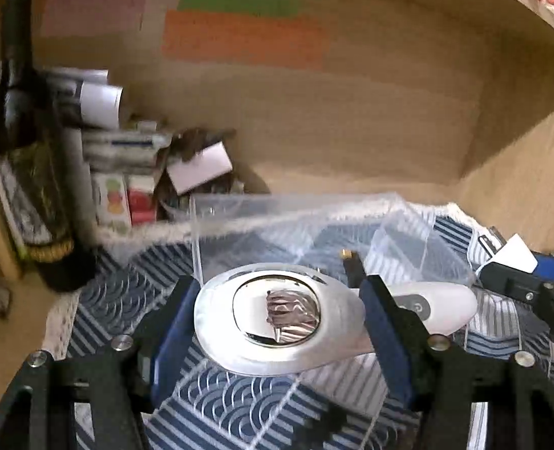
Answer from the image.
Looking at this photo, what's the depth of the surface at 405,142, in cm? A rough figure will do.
46 centimeters
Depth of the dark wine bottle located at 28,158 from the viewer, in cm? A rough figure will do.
18 centimeters
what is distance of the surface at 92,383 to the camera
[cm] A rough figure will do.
6 centimeters
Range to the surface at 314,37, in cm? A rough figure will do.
34 centimeters
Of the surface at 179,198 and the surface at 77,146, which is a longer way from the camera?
the surface at 179,198
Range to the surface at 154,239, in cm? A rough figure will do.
33 centimeters
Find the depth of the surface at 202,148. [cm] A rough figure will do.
34 centimeters
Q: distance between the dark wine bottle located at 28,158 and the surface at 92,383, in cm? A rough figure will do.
21 centimeters
